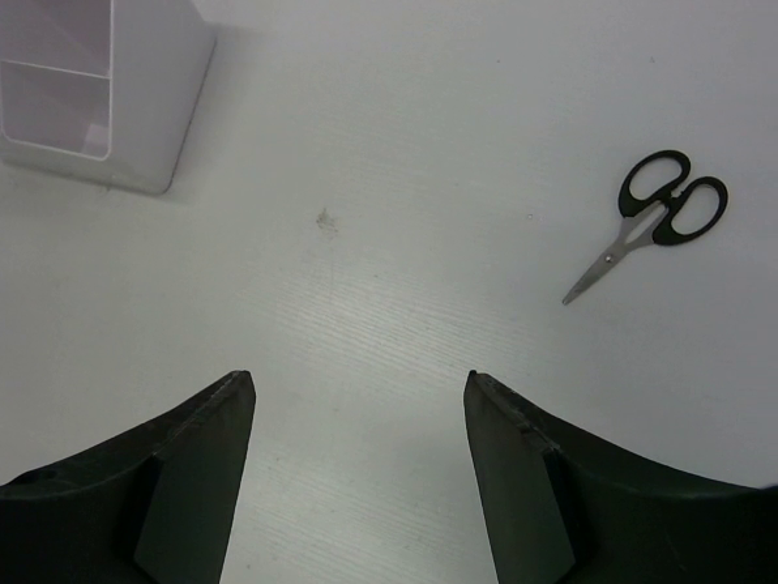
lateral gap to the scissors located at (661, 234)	right by 19.0 cm
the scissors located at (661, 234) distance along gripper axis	16.5 cm
